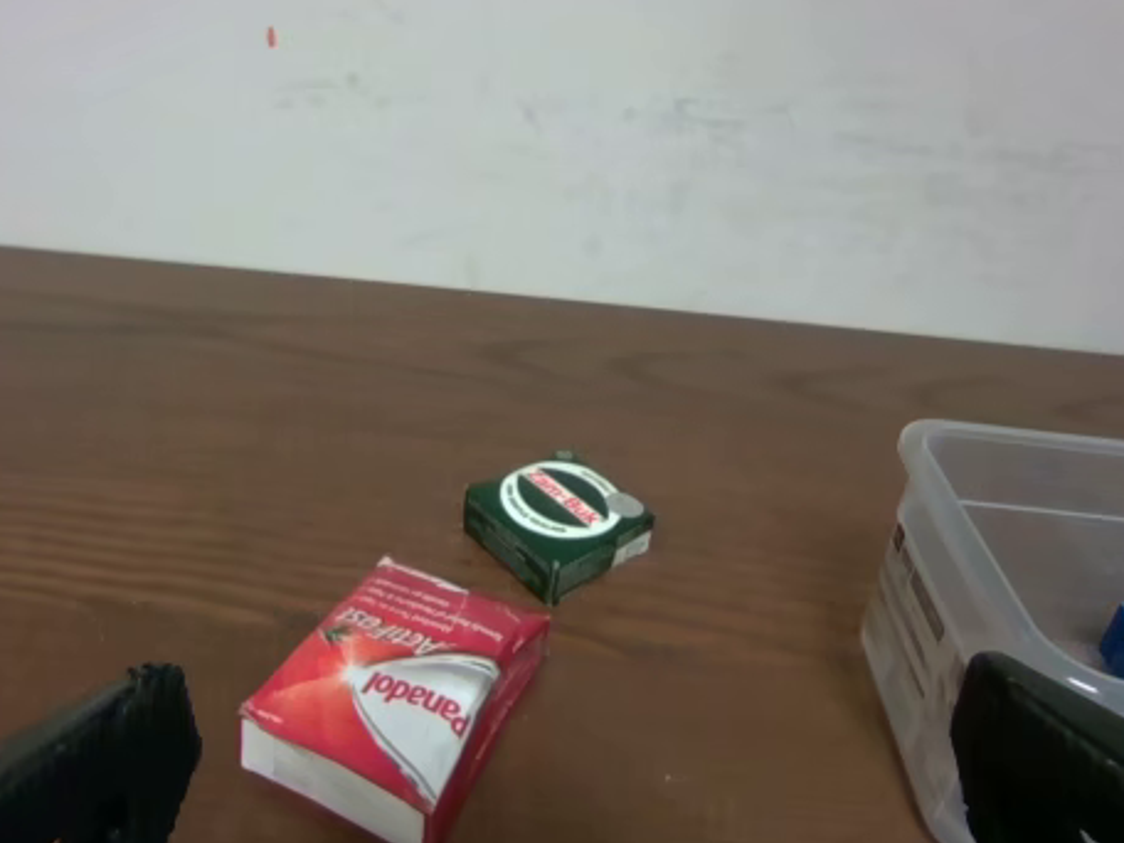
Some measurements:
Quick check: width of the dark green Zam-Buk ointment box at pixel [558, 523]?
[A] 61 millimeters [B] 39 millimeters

A

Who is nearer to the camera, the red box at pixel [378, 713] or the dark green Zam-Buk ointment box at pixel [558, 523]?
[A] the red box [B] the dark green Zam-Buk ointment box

A

